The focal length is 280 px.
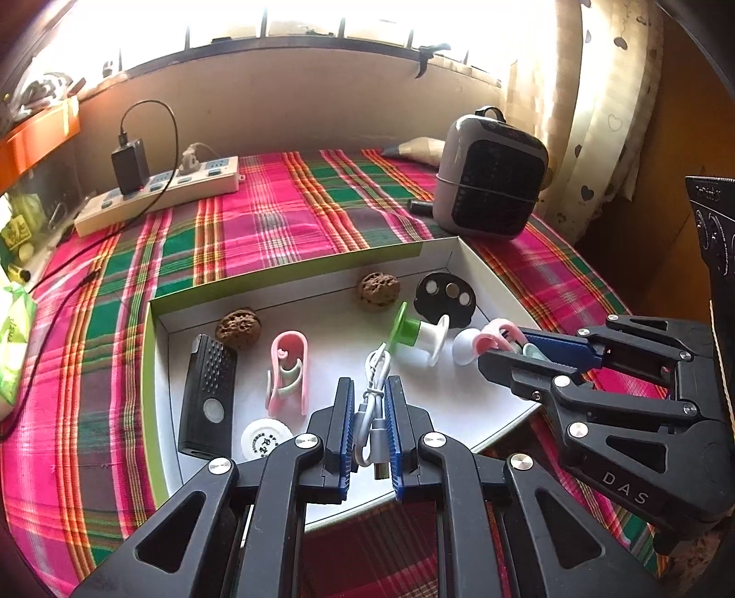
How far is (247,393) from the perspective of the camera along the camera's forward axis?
150 millimetres

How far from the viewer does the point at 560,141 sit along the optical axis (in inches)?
13.30

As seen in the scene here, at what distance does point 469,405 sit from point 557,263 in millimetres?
260

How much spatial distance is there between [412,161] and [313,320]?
385 mm

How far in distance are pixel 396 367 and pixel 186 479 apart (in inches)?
5.66

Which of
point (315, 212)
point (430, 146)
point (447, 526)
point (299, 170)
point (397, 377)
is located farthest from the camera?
point (430, 146)

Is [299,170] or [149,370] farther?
[299,170]

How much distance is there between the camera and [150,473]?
0.264 feet

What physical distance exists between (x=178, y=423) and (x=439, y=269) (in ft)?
0.759

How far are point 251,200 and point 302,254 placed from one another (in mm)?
126

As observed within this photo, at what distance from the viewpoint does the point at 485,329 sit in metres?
0.135

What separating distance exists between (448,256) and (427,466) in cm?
19.6

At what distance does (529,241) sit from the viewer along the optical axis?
1.061ft

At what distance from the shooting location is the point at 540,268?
28.5 centimetres

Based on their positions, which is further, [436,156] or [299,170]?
[436,156]

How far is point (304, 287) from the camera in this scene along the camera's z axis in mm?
192

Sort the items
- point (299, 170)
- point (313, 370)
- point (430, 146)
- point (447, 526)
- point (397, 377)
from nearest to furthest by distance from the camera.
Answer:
point (447, 526) → point (397, 377) → point (313, 370) → point (299, 170) → point (430, 146)

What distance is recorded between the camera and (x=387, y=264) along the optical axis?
21.2cm

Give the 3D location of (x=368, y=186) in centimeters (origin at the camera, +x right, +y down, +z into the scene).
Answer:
(0.2, -16.7, 34.7)

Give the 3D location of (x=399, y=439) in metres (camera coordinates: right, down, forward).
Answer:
(0.010, 0.038, 0.079)

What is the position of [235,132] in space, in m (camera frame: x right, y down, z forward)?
(-0.236, -0.323, 0.392)

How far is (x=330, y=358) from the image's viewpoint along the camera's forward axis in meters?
0.175

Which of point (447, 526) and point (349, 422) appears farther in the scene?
point (349, 422)
